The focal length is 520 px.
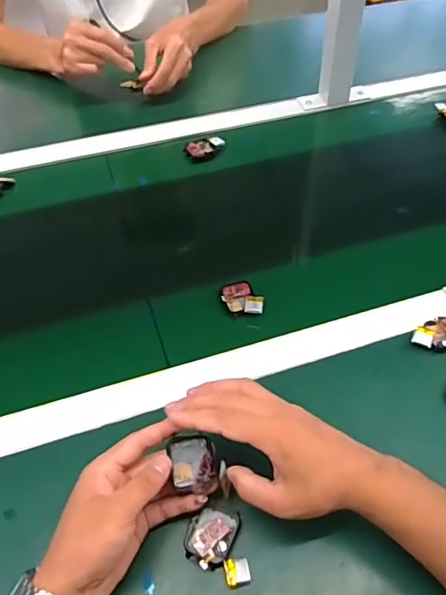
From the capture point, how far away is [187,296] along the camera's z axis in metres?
0.591

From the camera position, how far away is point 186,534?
1.418 feet

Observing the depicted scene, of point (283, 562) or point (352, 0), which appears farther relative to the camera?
point (352, 0)

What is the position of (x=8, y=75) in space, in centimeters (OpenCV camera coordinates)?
(-37.0, -38.3, 92.2)

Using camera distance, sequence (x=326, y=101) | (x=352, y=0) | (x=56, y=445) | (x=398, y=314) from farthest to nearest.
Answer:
1. (x=326, y=101)
2. (x=352, y=0)
3. (x=398, y=314)
4. (x=56, y=445)

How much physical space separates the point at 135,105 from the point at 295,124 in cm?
27.1

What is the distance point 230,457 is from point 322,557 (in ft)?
0.362

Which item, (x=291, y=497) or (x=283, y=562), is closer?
(x=291, y=497)

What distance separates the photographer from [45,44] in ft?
2.836

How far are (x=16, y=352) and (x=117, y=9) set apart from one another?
26.01 inches

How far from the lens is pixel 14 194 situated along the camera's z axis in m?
0.732

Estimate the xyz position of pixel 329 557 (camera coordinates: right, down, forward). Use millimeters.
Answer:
(88, 214, 421)

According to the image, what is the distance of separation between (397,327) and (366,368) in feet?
0.203

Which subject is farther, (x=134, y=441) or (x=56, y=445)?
(x=56, y=445)

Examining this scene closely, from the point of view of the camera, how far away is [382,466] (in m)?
0.384

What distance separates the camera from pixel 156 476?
0.402 meters

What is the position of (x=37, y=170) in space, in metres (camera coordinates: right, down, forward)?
(-0.259, -0.177, 0.744)

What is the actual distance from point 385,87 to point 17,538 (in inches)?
31.37

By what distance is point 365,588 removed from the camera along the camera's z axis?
1.322 ft

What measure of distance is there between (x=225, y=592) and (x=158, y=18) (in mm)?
1005

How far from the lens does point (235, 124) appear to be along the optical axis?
2.768 ft

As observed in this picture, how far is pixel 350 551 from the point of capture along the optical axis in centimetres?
42.2

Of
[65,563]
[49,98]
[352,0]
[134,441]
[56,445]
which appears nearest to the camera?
[65,563]
